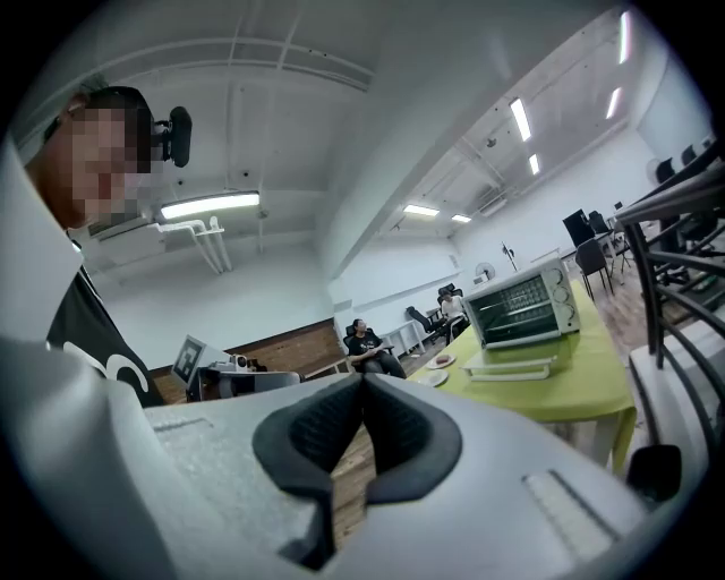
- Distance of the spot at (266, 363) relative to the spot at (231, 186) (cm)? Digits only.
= 284
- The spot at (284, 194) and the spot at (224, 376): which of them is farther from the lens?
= spot at (284, 194)
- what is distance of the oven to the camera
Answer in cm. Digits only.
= 63
